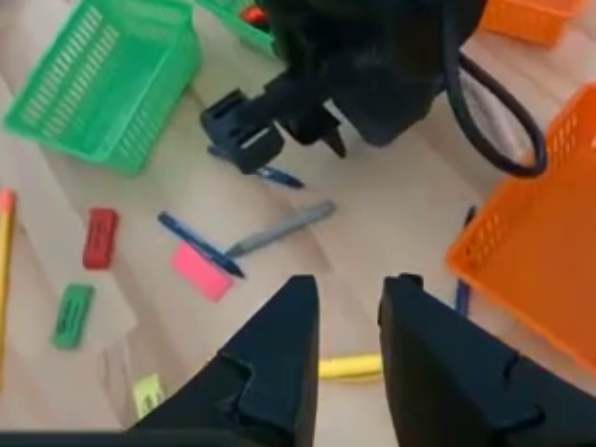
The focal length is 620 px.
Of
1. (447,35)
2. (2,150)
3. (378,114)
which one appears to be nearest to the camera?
(447,35)

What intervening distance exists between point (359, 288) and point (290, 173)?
0.107 meters

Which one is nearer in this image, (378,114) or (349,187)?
(378,114)

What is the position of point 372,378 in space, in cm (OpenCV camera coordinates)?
(4.9, 10.1, 40.9)

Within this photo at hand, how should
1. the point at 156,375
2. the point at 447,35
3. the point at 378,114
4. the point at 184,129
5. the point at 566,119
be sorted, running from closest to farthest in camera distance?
the point at 447,35 < the point at 378,114 < the point at 566,119 < the point at 156,375 < the point at 184,129

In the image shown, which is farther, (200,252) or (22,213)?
(22,213)

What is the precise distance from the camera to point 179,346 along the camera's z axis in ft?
1.479

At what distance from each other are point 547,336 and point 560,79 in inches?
8.00

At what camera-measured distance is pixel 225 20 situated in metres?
0.498

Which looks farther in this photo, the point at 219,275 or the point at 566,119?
the point at 219,275

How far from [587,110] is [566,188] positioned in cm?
5.5

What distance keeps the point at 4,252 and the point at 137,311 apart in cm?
13.7

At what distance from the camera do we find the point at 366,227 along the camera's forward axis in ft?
1.473

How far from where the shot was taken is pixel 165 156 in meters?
0.515

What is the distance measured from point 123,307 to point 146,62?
225 mm

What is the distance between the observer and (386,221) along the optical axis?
447mm

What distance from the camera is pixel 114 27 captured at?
0.557 m

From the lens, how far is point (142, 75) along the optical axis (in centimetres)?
55.2

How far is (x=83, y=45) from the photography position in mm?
538

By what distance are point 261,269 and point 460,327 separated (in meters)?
0.376

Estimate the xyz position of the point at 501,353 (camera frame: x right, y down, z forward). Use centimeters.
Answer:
(2.5, 1.6, 7.6)

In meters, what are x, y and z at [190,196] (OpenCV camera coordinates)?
(-0.085, -0.022, 0.494)

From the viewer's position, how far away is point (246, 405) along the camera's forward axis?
0.063m
